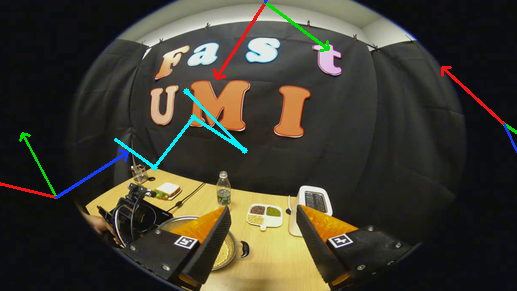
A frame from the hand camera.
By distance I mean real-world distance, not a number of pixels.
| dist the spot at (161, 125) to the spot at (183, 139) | 8.7 inches |
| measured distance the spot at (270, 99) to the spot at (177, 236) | 28.0 inches |
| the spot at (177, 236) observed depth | 2.4 inches |
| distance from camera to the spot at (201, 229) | 3.4 inches |
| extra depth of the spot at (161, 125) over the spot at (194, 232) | 26.6 inches |
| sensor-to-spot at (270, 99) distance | 26.4 inches |
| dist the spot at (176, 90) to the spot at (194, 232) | 35.7 inches |
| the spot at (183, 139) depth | 30.0 inches |
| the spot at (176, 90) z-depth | 27.1 inches |
